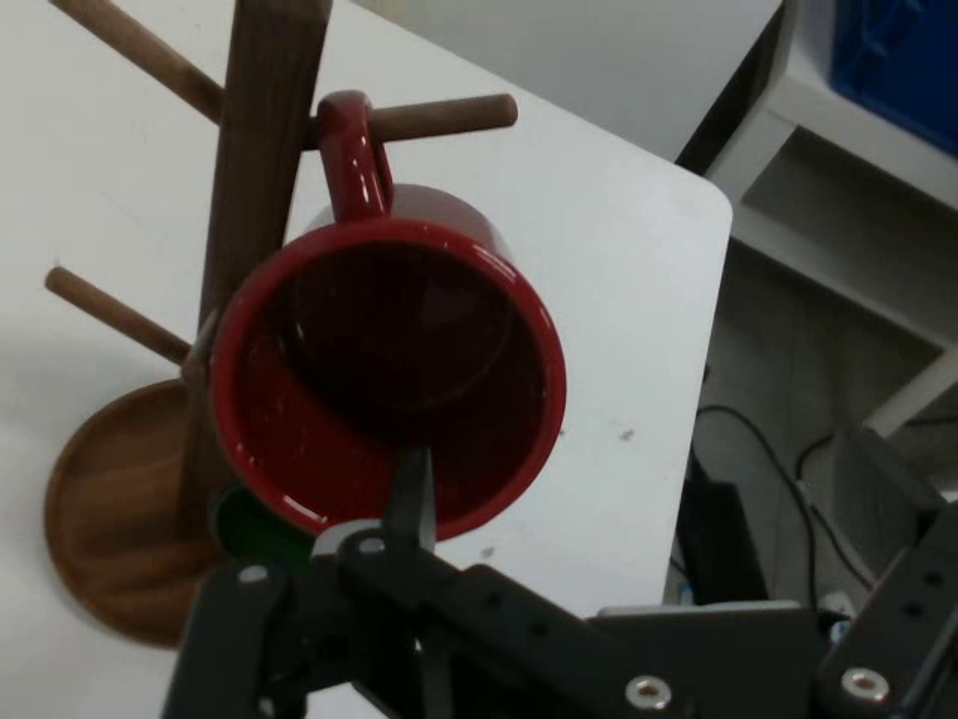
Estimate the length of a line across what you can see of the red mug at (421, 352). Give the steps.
Actual size ≈ 9.2 cm
Endpoints: (252, 274), (561, 416)
Apparent size = √((561 − 252)² + (416 − 274)²) = 340 px
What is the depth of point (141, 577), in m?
0.42
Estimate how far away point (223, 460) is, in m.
0.38
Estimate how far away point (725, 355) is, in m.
1.43
